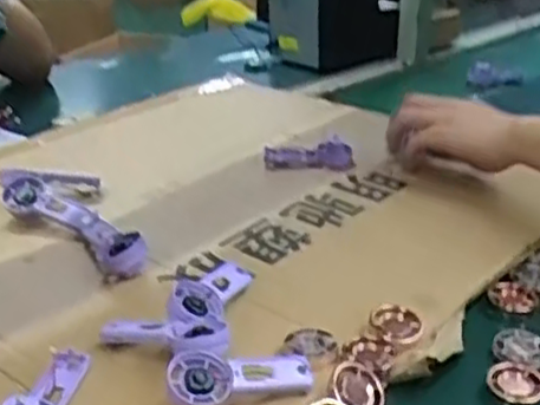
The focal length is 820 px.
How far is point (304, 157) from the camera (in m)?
0.81
